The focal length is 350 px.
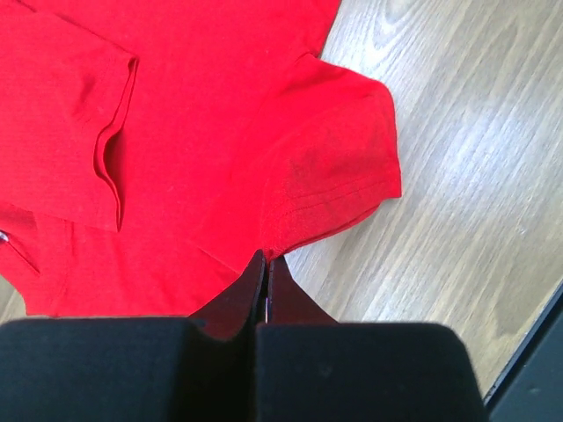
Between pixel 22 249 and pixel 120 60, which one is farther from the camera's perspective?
pixel 22 249

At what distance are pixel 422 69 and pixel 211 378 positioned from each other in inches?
9.94

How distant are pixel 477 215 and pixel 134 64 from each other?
28.6 centimetres

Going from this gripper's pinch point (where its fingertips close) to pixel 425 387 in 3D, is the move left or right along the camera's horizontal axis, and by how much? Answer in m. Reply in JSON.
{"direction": "right", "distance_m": 0.019}

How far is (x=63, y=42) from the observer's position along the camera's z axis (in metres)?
0.28

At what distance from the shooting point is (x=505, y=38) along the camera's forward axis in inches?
9.02

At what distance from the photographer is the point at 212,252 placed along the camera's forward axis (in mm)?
273

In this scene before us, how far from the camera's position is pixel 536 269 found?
0.23 meters

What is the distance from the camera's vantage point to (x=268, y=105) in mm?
259

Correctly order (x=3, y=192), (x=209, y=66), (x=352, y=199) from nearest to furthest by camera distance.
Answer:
(x=352, y=199) < (x=209, y=66) < (x=3, y=192)

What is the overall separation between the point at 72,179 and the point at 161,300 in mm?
126

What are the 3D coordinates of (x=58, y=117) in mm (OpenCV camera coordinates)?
(-190, -83, 287)

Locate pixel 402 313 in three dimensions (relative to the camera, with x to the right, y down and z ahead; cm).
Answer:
(8.7, 7.2, 25.2)

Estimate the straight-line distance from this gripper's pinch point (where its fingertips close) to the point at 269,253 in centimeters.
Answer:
1.1

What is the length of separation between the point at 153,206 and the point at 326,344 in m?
0.27

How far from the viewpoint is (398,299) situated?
252 millimetres

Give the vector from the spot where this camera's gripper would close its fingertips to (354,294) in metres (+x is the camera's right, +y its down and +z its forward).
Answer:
(0.060, 0.041, 0.108)

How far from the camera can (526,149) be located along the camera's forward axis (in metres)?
0.23

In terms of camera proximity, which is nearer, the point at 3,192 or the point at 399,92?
the point at 399,92

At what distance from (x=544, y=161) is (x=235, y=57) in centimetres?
23.1

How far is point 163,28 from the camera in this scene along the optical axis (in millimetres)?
271

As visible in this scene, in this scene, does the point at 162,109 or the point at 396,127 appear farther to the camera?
the point at 162,109

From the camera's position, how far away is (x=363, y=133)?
230 millimetres

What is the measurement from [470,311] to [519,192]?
9.0 centimetres

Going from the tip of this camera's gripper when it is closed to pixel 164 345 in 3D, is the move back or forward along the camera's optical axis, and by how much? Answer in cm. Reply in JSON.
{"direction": "back", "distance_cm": 11.6}

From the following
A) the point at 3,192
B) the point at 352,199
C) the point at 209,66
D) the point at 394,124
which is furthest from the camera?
the point at 3,192

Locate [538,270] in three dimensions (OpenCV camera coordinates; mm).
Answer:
(175, 38, 234)
